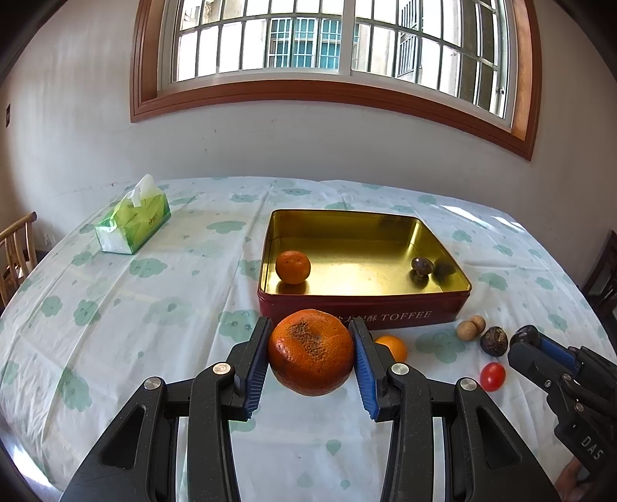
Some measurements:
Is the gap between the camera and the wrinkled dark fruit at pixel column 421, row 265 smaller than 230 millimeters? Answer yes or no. no
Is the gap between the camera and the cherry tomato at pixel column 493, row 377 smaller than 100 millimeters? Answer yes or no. no
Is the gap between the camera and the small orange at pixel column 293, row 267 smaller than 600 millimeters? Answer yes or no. yes
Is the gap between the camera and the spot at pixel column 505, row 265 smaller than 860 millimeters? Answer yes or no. yes
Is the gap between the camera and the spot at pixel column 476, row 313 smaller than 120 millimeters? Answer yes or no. no
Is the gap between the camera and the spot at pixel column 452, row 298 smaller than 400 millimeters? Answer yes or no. yes
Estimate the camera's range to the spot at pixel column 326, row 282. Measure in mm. 293 millimeters
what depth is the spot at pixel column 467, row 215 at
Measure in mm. 524 millimeters
